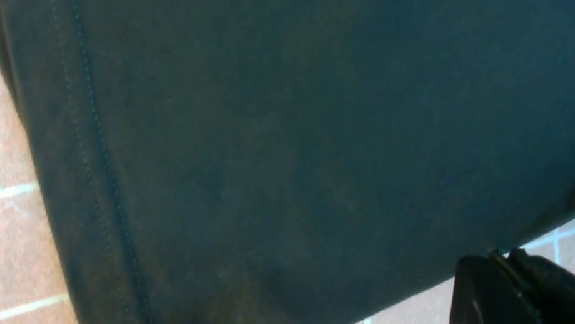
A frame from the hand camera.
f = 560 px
> Pick the farther one: the surface at x=569, y=178 or the shirt at x=321, y=114.
The surface at x=569, y=178, I'd say.
> How far off is the surface at x=144, y=45 from whoever took this picture? Answer in inches.
7.3 inches.
> Tell me the distance from the camera to the surface at x=408, y=279. Answer in inches.
That's 9.2 inches.
> Say which is nearer to the lens: the surface at x=375, y=286 or the surface at x=162, y=265.
Should be the surface at x=162, y=265.
> Depth reading at the surface at x=271, y=224? Answer in inches.
About 8.3 inches from the camera.
> Please tell me the depth of the surface at x=295, y=262 as seen from the camera. Answer in inches.
The surface at x=295, y=262 sits about 8.5 inches away.
> Not the pixel distance, the real one: how far is the surface at x=295, y=262 from the shirt at x=321, y=114? Answer in inches.
It comes to 2.2 inches.
> What's the straight distance from the surface at x=408, y=279 over to the surface at x=162, y=265? Answer in inches.
That's roughly 4.0 inches.
